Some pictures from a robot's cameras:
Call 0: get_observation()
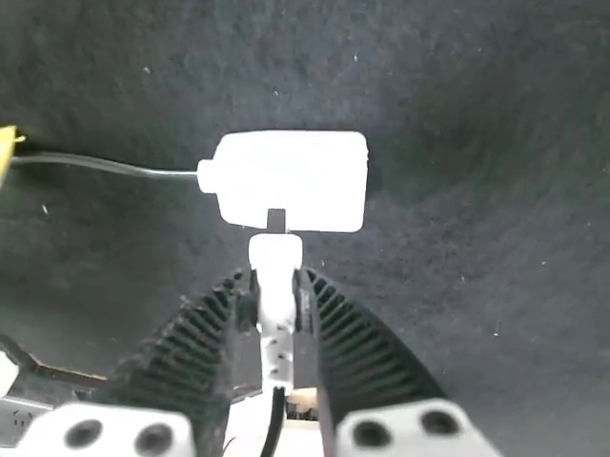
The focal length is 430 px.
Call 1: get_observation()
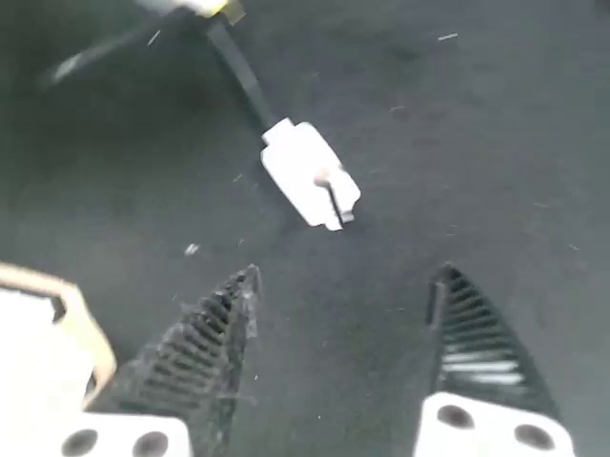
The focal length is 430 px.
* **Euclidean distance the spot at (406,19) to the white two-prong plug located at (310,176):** 3.8 inches
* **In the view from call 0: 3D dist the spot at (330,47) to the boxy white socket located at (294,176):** 1.5 inches
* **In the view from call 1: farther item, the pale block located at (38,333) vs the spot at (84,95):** The pale block located at (38,333)
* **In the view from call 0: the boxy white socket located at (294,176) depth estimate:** 5.3 inches
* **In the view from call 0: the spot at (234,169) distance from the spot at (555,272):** 5.4 inches
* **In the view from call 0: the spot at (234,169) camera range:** 5.4 inches
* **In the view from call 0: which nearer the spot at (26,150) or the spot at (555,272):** The spot at (26,150)
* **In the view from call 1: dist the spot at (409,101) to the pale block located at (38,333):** 9.7 inches
